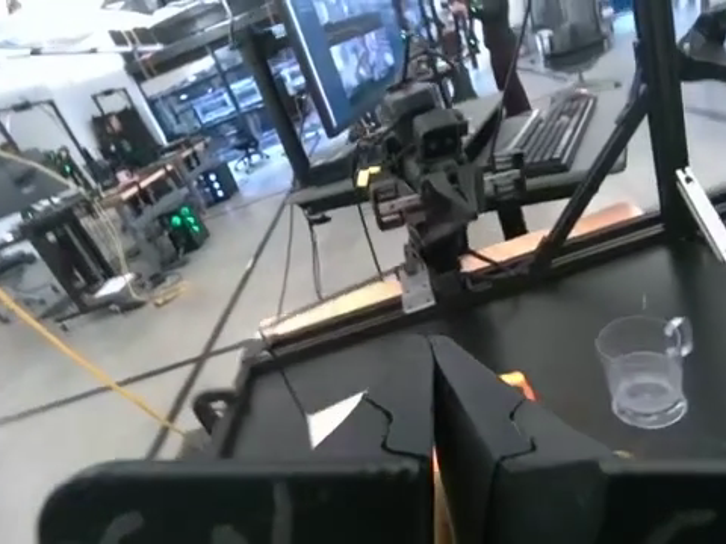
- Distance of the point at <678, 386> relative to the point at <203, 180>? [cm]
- roughly 559.6cm
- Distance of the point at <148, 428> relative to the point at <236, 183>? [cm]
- roughly 366.6cm
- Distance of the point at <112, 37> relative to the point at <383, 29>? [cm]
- roughly 490.4cm
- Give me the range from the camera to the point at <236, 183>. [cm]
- Depth: 571.5cm.
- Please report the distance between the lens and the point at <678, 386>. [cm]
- That's 48.1cm.
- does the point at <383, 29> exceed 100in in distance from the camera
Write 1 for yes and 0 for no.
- 0
